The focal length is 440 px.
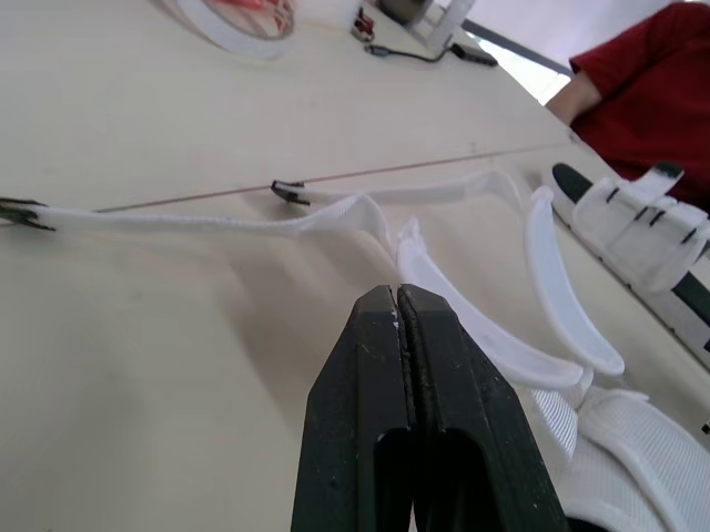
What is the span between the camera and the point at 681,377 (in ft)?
1.125

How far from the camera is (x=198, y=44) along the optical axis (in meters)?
0.286

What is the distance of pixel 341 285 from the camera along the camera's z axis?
0.695 ft

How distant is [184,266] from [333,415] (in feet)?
0.423

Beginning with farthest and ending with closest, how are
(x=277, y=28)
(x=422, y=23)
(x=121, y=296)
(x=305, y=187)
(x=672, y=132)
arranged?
(x=672, y=132)
(x=422, y=23)
(x=277, y=28)
(x=305, y=187)
(x=121, y=296)

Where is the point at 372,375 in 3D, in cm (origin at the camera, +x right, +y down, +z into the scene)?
(0.2, 1.7, 6.6)

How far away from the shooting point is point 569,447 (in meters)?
0.142

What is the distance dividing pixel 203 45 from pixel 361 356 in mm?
290

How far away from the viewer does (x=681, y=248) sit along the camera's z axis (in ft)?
1.204

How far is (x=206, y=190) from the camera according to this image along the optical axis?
205 mm

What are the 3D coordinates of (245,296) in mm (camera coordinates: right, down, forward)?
(-45, 13, 179)

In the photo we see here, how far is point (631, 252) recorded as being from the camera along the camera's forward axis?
0.385 m

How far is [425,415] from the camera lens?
0.203ft

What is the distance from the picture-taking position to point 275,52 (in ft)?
1.092

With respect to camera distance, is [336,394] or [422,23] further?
[422,23]

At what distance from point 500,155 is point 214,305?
0.377 m

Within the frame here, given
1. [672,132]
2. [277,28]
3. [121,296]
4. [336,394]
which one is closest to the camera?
[336,394]

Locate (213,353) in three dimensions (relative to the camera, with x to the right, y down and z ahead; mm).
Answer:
(-51, 32, 156)

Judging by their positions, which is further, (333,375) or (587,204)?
(587,204)

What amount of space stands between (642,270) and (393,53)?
12.98 inches

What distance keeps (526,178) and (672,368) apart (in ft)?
0.708

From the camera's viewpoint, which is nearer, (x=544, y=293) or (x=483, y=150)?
(x=544, y=293)

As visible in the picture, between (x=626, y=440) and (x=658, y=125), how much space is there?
89.0cm
